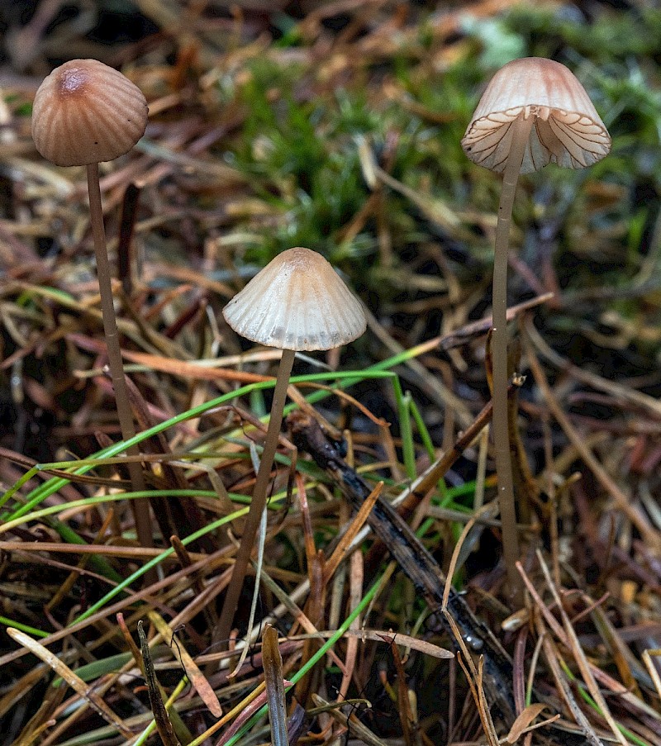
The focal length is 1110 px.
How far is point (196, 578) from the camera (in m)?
0.127
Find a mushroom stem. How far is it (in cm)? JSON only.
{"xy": [500, 347], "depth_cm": 11.9}
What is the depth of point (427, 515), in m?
0.136
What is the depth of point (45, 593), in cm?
13.0
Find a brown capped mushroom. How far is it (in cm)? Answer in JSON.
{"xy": [511, 148], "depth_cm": 11.6}
